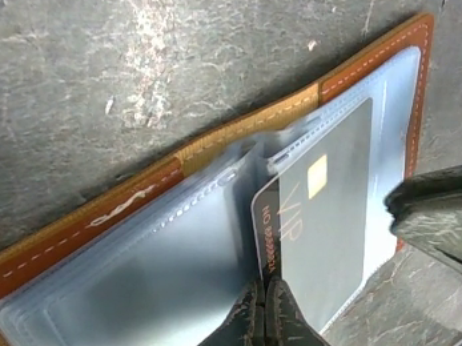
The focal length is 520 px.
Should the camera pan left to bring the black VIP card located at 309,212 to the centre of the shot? No
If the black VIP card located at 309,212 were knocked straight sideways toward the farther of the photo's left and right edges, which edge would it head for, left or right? Left
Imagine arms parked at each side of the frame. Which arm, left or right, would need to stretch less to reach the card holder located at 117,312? Left
